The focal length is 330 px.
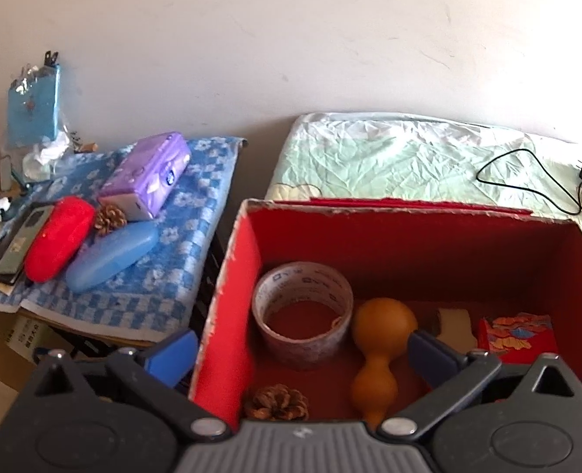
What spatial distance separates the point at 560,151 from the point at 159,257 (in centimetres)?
73.6

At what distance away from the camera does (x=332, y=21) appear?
466mm

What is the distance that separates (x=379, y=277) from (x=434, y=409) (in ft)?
0.745

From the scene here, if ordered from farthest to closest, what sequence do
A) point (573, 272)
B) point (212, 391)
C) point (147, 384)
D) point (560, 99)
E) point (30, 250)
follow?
point (560, 99) → point (30, 250) → point (573, 272) → point (212, 391) → point (147, 384)

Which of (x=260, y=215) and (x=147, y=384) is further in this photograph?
(x=260, y=215)

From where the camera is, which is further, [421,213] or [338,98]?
[338,98]

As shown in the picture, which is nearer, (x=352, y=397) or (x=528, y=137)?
(x=352, y=397)

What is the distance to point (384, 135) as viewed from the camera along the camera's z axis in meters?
0.522

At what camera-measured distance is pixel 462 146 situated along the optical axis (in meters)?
0.498

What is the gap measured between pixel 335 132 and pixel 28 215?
0.633 metres

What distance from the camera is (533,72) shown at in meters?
0.430

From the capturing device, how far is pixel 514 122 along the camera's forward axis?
51.5 cm

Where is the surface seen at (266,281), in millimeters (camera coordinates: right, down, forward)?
(-21, 38, 275)

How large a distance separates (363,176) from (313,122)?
0.579ft

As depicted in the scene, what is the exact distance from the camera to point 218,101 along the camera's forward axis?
0.612 meters

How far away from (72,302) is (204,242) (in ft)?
0.680

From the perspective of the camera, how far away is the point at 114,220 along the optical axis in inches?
17.21

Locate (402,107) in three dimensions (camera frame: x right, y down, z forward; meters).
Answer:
(0.209, -0.248, 0.558)

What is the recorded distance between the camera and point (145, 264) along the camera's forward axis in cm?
39.9

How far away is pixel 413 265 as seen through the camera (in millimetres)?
265

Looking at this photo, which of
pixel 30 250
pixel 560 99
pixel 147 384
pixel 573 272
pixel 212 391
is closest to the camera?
pixel 147 384

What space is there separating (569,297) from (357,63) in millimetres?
495

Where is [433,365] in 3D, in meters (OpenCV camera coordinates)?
(0.051, 0.046, 0.103)
